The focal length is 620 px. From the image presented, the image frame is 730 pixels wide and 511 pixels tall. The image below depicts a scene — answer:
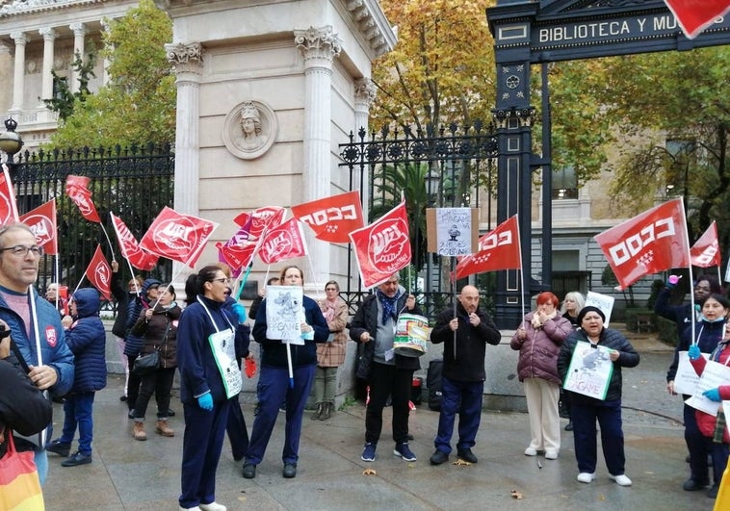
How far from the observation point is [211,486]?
472 centimetres

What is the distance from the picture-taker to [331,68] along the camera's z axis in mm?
9438

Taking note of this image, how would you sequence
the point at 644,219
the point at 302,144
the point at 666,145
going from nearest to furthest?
the point at 644,219
the point at 302,144
the point at 666,145

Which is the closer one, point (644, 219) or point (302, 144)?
point (644, 219)

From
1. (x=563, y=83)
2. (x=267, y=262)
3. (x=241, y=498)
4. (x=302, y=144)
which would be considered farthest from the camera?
(x=563, y=83)

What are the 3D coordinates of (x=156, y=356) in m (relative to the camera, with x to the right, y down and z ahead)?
(-2.38, 1.15, 7.05)

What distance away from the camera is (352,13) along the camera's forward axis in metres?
10.2

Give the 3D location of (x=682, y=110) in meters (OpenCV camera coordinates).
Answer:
(9.49, -4.35, 18.50)

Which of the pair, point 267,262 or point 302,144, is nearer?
point 267,262

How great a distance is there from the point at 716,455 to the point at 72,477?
5.64m

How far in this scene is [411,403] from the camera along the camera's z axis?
8.88 meters

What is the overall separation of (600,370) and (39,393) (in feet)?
15.4

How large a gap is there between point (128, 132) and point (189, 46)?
1110cm

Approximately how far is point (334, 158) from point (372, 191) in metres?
0.84

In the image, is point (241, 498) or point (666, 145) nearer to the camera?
point (241, 498)

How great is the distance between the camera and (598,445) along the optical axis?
7254 mm

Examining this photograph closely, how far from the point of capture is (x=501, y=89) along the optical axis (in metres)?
9.37

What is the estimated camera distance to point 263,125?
31.3 feet

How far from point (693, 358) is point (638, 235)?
136 centimetres

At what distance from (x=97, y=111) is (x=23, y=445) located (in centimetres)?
2123

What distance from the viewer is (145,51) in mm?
19656

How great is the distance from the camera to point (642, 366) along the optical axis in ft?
50.6

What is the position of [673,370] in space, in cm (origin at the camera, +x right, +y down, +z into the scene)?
(320, 119, 641)
